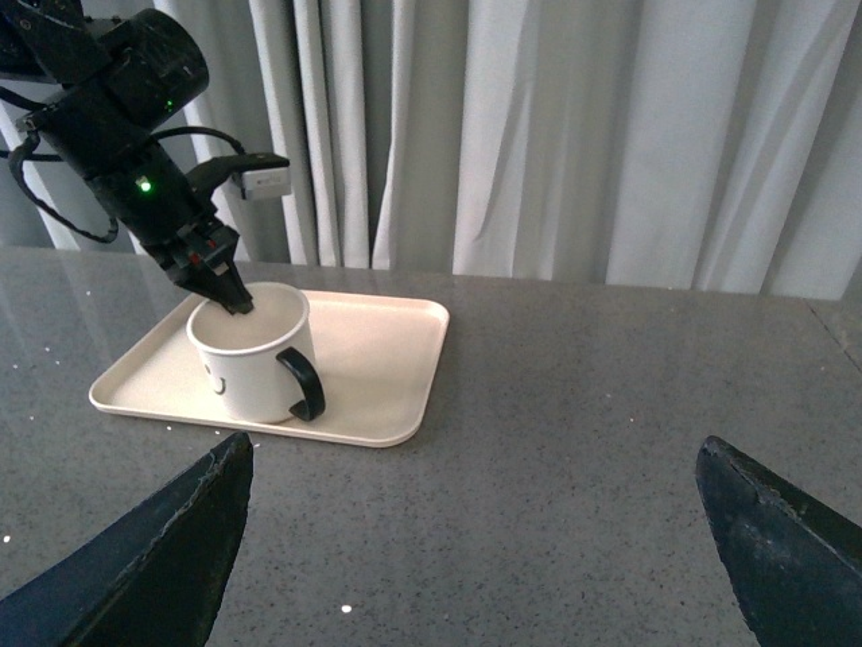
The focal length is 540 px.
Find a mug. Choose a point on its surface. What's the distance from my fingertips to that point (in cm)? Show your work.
Where the fingertips would meet: pixel (473, 450), depth ≈ 10.0 cm
Mug: pixel (256, 353), depth ≈ 40.0 cm
Ahead = object depth - fingertip depth = 40.0 - 10.0 = 30.0 cm
Right of the fingertips ≈ -13.8 cm
Down from the fingertips ≈ -0.5 cm
Total distance = √(ahead² + right² + down²) = √(30.0² + (-13.8)² + (-0.5)²) = 33.0 cm
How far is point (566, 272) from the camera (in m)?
0.681
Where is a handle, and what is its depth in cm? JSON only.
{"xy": [310, 407], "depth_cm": 42.8}
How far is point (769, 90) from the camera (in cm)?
50.2
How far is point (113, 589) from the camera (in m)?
0.062
